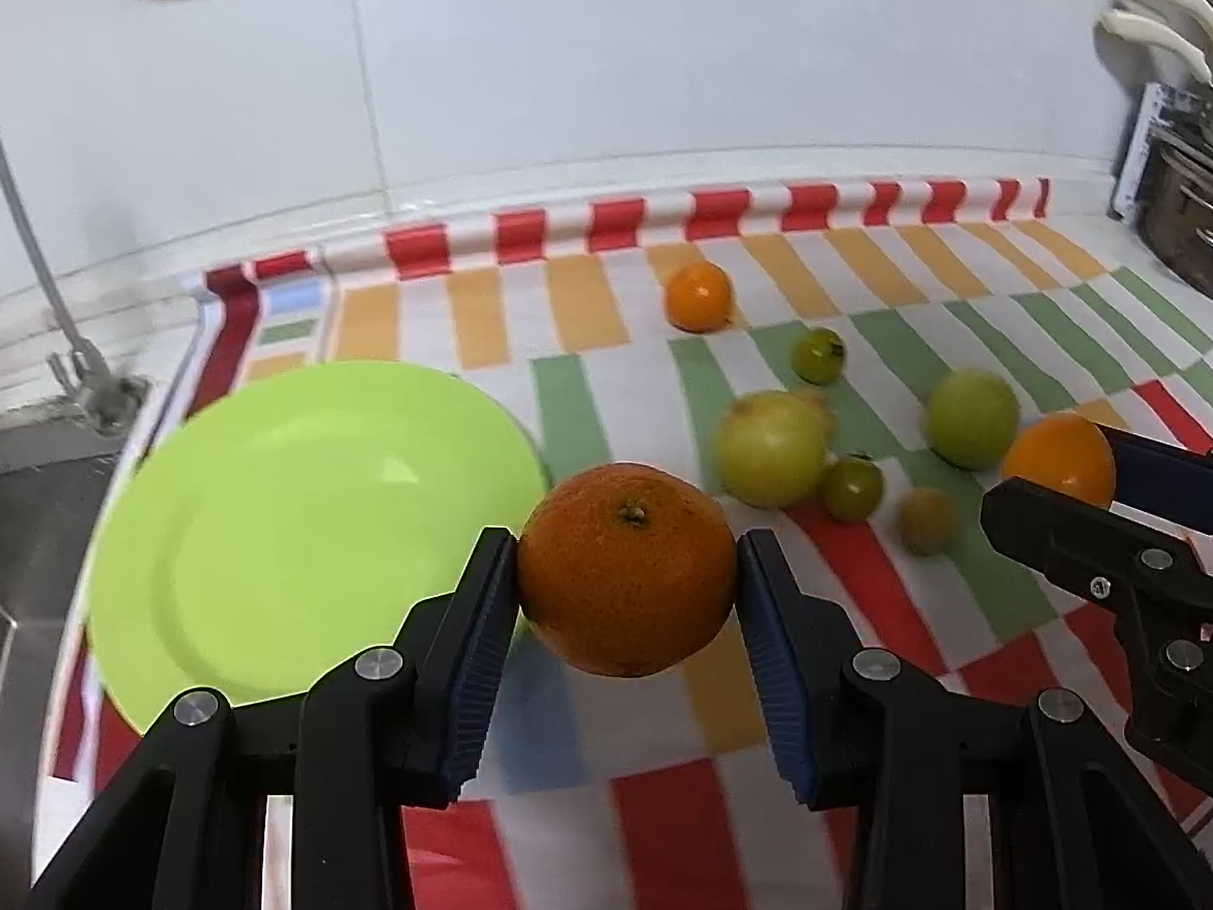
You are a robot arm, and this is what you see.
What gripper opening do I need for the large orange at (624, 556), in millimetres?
38 mm
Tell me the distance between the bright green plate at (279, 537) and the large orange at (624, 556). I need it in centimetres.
21.8 cm
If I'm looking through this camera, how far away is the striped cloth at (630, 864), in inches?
6.2 in
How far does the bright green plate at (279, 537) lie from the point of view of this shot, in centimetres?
24.8 cm
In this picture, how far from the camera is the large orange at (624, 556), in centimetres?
10.0 cm
